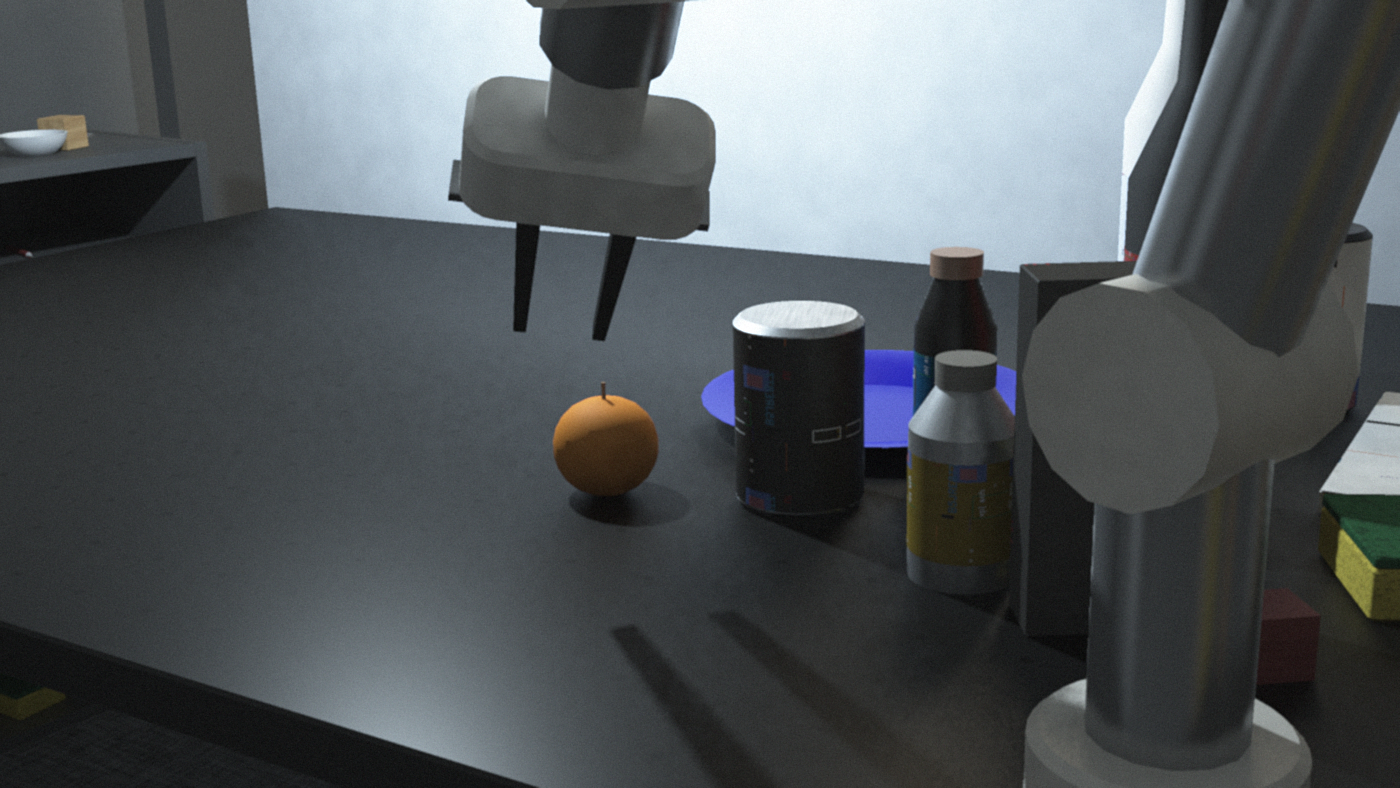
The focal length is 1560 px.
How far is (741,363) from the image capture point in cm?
86.3

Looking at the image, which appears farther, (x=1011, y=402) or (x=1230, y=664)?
(x=1011, y=402)

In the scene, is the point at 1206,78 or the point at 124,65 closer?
the point at 1206,78

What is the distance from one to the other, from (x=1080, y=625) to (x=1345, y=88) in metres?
0.34

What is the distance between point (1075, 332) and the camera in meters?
0.51

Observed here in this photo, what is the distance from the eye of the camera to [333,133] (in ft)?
6.20

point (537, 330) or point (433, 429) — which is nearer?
point (433, 429)

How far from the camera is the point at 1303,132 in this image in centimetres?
45.2

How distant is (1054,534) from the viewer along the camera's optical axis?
705 millimetres

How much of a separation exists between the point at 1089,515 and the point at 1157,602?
18.3 cm

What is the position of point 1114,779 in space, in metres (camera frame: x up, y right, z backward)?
(-0.131, 0.141, -0.531)

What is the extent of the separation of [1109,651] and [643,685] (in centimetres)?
22.3

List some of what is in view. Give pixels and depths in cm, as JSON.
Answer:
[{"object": "can", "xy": [799, 408], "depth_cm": 84.9}]

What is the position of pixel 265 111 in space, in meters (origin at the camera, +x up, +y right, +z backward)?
(0.352, -0.542, -1.939)

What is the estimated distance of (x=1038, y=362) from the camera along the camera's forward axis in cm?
52.2

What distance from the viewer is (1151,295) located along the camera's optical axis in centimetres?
48.2

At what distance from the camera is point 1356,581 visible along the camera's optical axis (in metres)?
0.74

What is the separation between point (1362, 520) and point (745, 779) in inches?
13.95
